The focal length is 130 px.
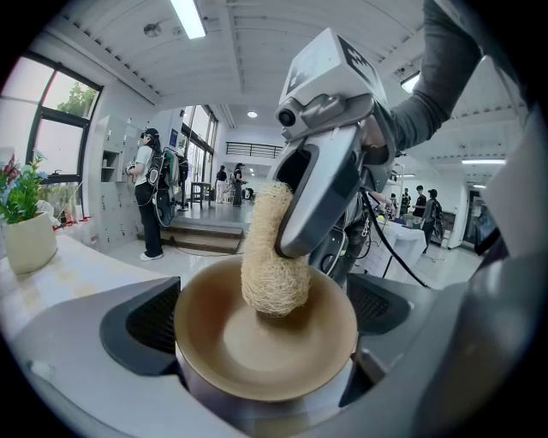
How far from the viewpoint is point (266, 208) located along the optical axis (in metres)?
0.106

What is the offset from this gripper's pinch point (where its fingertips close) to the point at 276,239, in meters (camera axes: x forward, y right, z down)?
(-0.006, -0.003, -0.033)

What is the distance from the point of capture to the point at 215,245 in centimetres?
173.4

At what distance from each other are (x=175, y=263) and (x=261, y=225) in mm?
1695

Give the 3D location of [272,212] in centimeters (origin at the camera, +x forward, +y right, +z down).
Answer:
(10.5, 0.2, -0.2)

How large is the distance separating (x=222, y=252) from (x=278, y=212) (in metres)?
1.851

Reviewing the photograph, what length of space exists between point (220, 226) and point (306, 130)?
7.929 feet

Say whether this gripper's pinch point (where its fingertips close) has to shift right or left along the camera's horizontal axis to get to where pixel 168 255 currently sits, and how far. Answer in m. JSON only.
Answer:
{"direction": "left", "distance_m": 1.312}

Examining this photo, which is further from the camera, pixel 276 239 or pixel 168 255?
pixel 168 255

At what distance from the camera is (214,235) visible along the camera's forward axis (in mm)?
2026

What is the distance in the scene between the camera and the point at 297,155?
0.430 feet

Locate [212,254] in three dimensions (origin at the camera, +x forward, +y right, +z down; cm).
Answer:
(164.8, -79.0, 53.7)

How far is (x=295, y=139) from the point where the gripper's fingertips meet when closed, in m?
0.144

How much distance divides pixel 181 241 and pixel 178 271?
2.063 feet

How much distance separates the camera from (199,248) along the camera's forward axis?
1686mm

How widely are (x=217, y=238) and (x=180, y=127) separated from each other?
11.014ft

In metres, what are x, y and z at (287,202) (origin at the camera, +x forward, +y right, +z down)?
(0.106, 0.014, -0.011)

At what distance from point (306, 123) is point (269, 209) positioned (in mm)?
101

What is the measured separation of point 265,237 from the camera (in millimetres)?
104

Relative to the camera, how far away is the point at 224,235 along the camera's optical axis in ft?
6.746

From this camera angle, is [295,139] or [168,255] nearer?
[295,139]

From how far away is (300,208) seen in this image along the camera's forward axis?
9.8 centimetres

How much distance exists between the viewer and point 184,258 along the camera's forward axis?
4.561 ft
